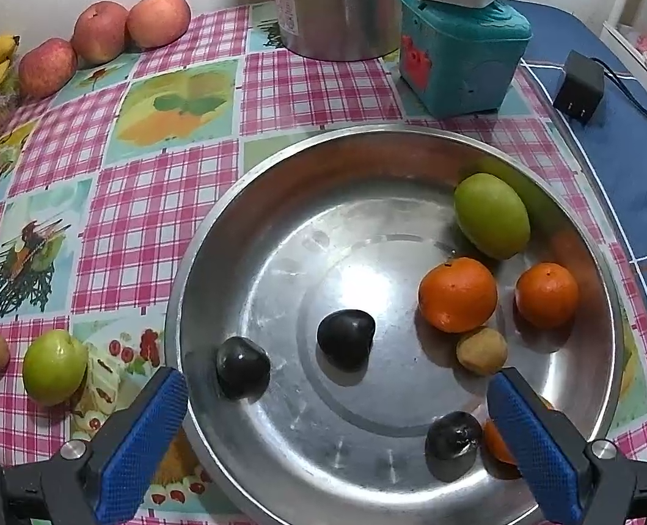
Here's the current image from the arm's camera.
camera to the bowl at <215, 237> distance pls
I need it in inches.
7.5 in
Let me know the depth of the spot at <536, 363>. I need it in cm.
17.5 cm
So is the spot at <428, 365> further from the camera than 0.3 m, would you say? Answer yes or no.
No
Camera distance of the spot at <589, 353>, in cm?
15.7 cm
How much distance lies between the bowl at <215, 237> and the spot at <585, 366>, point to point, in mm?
208 mm
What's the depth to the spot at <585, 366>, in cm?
15.6 cm
